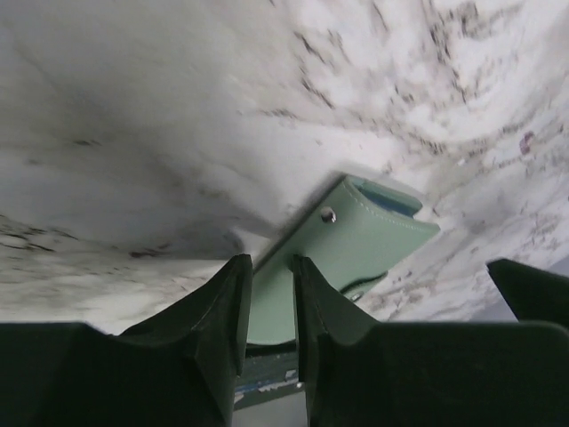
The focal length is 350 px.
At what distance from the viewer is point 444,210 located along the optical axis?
0.215 meters

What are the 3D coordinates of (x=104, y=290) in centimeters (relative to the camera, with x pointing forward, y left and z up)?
(13.2, 7.0, -2.8)

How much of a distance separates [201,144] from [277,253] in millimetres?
71

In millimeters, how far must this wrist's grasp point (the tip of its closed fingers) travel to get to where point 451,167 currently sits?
104

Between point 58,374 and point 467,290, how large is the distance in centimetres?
50.2

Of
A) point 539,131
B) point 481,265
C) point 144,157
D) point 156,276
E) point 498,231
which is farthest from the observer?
point 481,265

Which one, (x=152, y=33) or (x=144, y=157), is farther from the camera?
(x=144, y=157)

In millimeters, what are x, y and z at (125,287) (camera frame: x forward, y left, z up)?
(136, 64, -27)

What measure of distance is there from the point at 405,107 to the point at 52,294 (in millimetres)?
142

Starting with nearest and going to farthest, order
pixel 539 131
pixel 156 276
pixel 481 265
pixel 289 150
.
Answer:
pixel 289 150
pixel 156 276
pixel 539 131
pixel 481 265

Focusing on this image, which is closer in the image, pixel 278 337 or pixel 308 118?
pixel 308 118

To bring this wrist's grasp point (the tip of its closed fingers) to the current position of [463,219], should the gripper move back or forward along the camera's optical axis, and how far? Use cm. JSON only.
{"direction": "forward", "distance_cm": 9.4}

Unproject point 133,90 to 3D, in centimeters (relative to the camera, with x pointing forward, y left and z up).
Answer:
(8.1, 3.6, 3.0)

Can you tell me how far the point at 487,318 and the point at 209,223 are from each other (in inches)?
29.96

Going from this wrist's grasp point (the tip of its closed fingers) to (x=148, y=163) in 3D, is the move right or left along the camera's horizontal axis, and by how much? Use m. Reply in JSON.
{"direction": "left", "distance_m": 0.032}

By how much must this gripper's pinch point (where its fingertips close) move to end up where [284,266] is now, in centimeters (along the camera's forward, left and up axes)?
(0.8, -0.6, -0.3)

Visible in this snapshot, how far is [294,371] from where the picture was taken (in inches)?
14.67

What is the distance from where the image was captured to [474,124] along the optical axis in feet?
0.510

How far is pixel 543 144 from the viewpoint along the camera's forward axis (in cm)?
20.5

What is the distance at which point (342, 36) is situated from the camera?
9.3 cm

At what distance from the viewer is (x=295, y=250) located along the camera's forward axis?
15.2 cm

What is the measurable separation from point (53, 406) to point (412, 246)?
179 millimetres

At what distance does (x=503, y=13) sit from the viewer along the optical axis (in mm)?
112

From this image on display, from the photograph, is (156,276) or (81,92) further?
(156,276)

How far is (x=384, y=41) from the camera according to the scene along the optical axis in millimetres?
100

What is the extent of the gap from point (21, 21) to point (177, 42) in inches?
1.09

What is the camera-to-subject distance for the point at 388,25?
97mm
